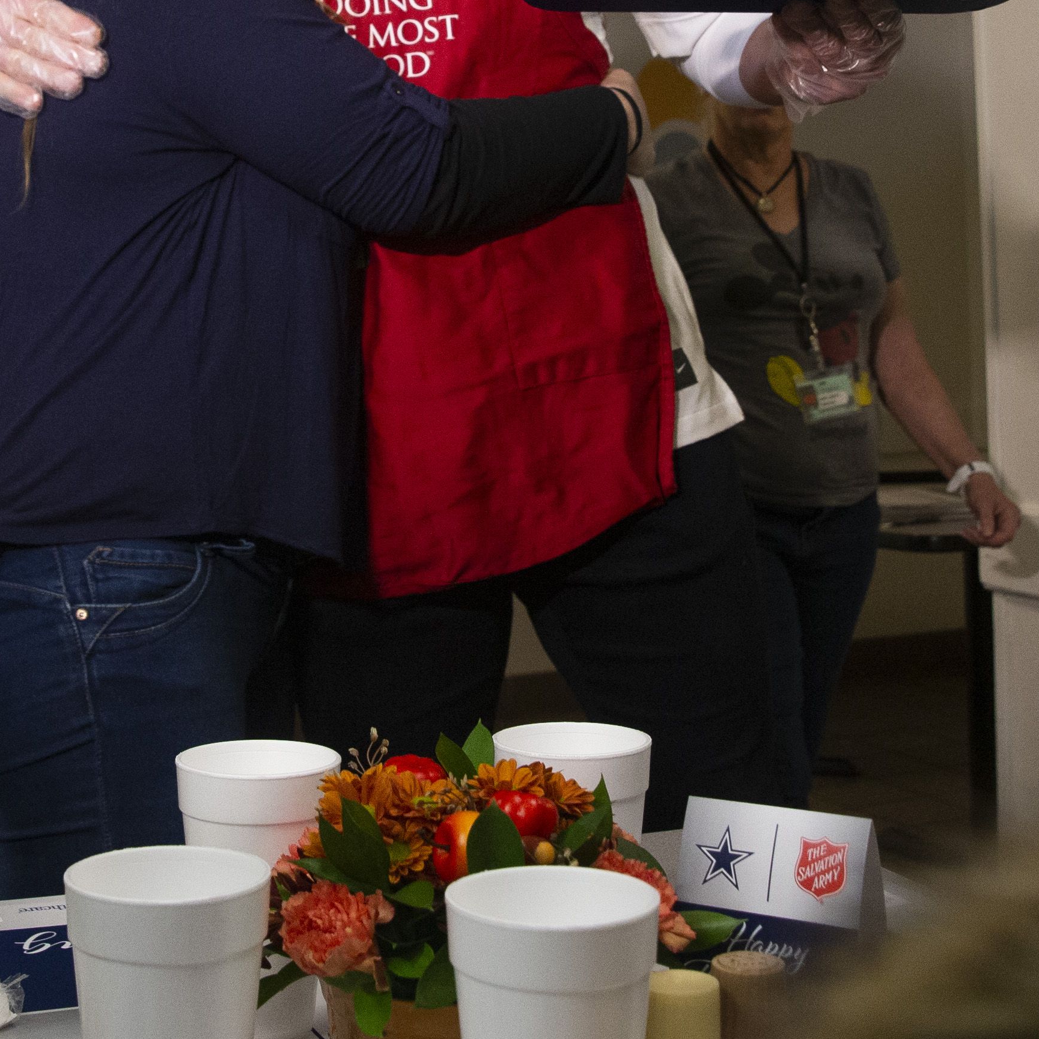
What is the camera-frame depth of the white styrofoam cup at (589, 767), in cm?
100.2
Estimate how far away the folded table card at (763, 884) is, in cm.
95.0
